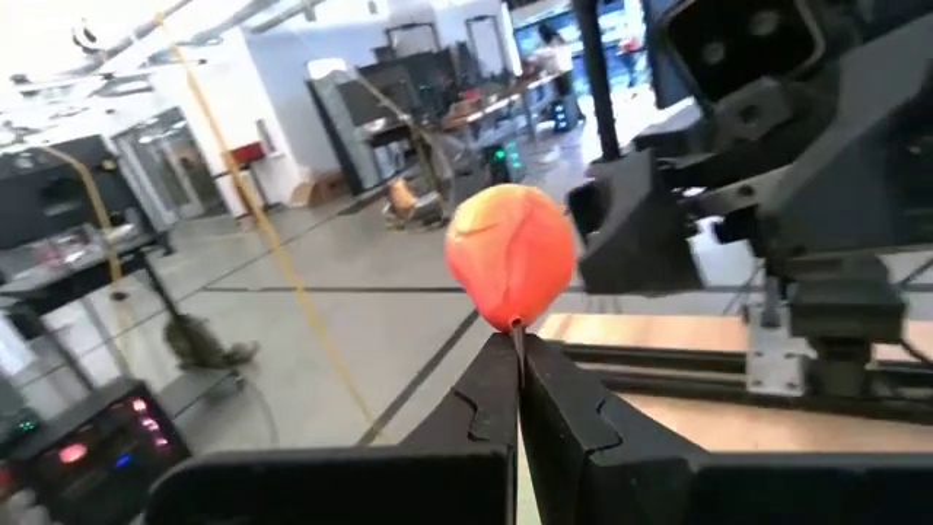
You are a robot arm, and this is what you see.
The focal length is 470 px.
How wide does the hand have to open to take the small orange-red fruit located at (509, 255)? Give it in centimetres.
3 cm.
